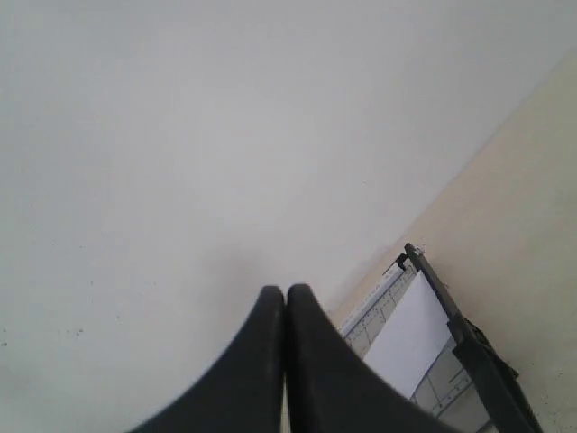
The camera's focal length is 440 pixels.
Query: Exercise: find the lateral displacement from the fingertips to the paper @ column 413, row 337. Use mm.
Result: right by 127 millimetres
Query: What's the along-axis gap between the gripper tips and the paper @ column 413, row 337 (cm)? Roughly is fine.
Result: 26 centimetres
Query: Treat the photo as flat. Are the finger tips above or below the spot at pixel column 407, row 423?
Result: above
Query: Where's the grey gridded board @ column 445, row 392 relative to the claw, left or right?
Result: right
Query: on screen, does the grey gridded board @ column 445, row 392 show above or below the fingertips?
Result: below
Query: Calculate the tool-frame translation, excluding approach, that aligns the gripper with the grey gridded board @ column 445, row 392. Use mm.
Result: right by 129 millimetres and down by 197 millimetres
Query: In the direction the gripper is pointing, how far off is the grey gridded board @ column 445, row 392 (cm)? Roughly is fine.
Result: 18 centimetres
